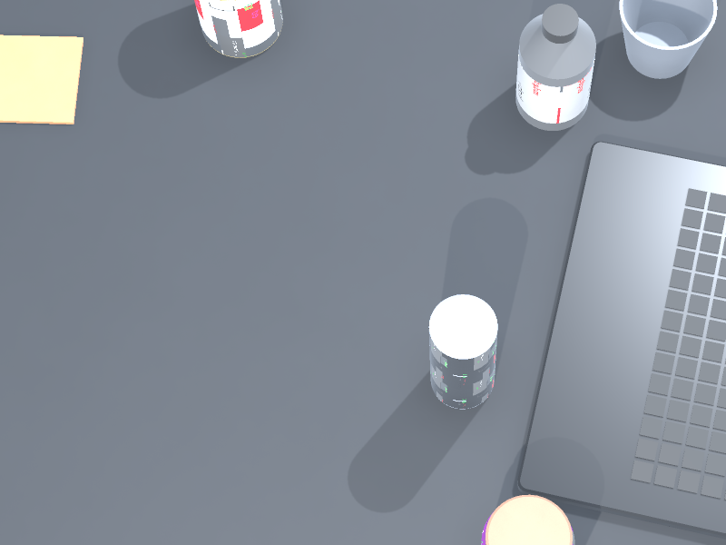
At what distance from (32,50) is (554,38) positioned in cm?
48.3

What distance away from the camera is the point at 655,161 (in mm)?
1669

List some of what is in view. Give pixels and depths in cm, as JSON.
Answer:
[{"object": "bottle", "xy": [554, 69], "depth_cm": 160.1}]

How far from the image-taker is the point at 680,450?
157.1 centimetres

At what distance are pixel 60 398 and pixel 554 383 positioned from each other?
412mm

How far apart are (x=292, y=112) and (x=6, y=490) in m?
0.41

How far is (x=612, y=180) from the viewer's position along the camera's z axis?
166.4 centimetres

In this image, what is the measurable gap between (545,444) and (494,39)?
382 millimetres

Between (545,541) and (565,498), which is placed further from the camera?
(565,498)

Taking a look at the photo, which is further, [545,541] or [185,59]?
[185,59]

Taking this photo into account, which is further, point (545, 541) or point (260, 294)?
point (260, 294)

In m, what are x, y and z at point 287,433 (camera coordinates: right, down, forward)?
(-0.063, 0.133, 1.605)

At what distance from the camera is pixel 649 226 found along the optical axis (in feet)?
5.40

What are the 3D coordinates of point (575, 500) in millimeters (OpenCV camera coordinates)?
(171, 184, 1562)

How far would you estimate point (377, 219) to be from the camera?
1.67 m

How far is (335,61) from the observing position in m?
1.73

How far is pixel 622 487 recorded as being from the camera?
156.3 cm

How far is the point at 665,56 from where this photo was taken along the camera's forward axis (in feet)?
5.42
